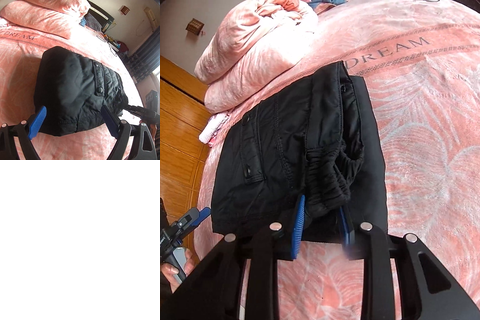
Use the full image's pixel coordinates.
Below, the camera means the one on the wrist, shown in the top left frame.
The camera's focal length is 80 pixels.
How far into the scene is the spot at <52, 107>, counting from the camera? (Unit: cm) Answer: about 12.5 cm
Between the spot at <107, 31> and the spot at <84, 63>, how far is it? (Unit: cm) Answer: about 196.5 cm
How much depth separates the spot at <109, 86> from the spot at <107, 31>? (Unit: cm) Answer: about 137.7 cm
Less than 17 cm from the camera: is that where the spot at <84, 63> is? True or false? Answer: false
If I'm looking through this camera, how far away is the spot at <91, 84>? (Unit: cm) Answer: about 20.7 cm
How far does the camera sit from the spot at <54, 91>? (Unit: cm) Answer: about 14.0 cm
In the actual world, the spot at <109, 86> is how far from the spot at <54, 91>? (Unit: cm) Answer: about 18.2 cm
